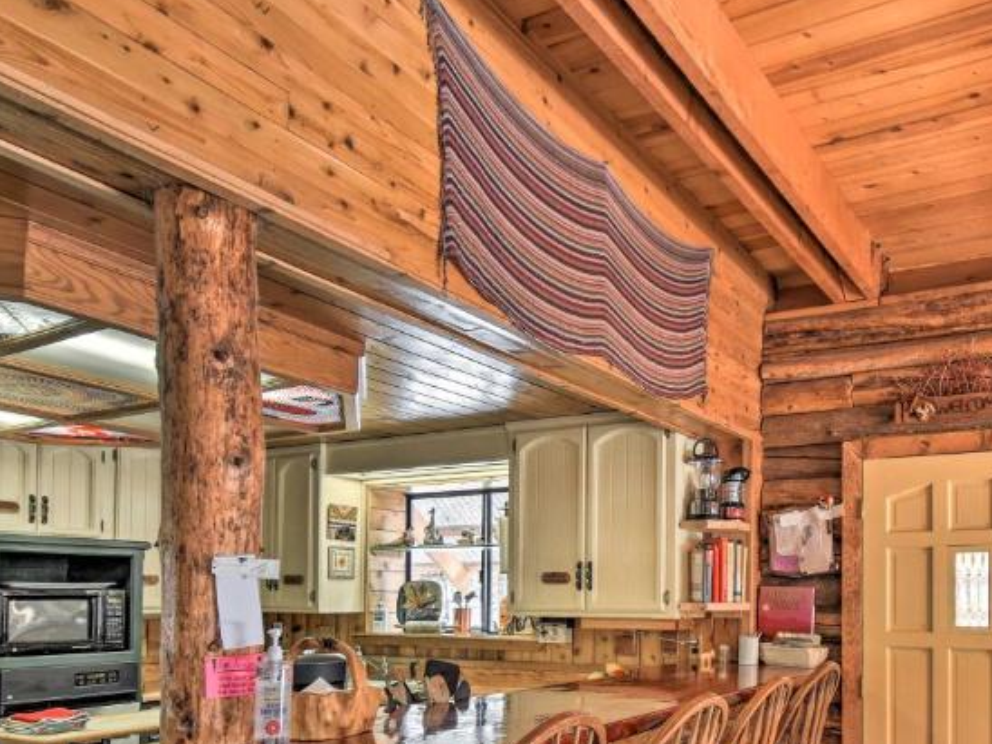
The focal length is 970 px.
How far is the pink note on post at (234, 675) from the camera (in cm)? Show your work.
Endpoints: (204, 658), (263, 658)
Real span ≈ 11.4 cm
Span in pixels = 263 − 204 = 59 px
Distance from the camera = focal length × real span ÷ span in pixels = 970 × 11.4 ÷ 59 = 187.4 cm
